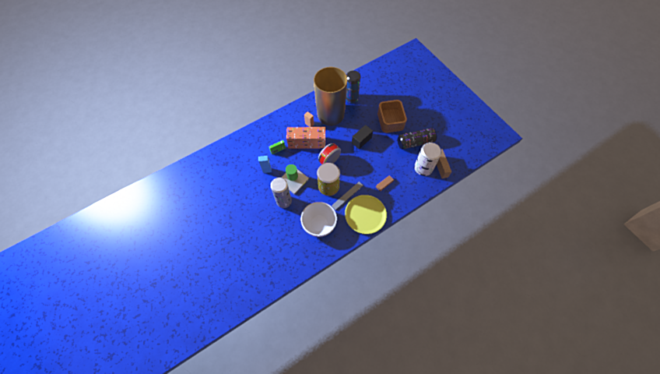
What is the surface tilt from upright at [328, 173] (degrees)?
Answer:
90 degrees.
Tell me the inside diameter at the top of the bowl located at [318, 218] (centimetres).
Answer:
11.0 centimetres.
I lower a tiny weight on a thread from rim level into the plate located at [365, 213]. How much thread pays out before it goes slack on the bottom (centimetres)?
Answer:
0.9 centimetres.
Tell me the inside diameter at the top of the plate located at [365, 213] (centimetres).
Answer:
13.3 centimetres.
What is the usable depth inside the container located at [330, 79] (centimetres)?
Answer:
19.3 centimetres.
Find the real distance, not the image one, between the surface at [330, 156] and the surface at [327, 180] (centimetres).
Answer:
11.9 centimetres.
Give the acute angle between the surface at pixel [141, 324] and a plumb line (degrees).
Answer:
90 degrees.
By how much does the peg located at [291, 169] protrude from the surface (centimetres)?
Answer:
5.1 centimetres.
